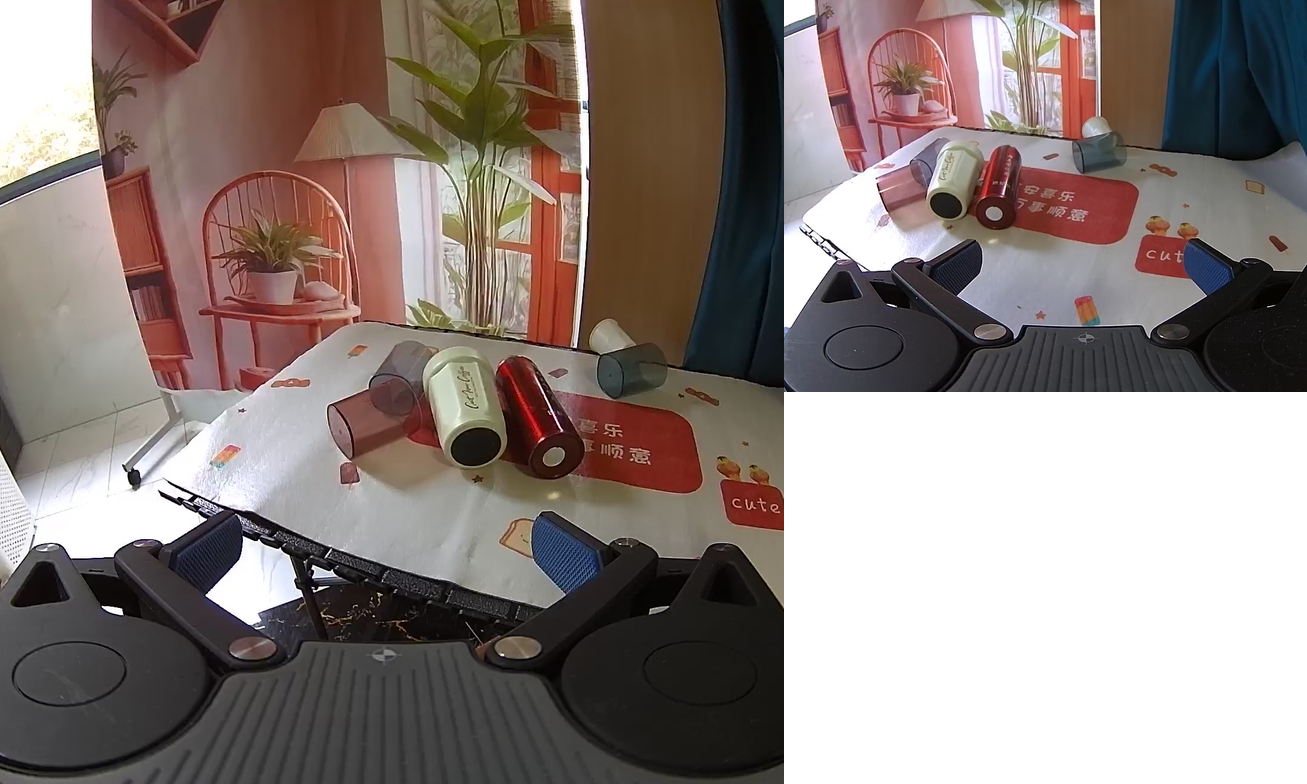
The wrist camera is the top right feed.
the glossy red metal tumbler at (998, 192) width estimate ... 6.0 cm.
the cream bottle at (953, 180) range from camera ... 45.1 cm.
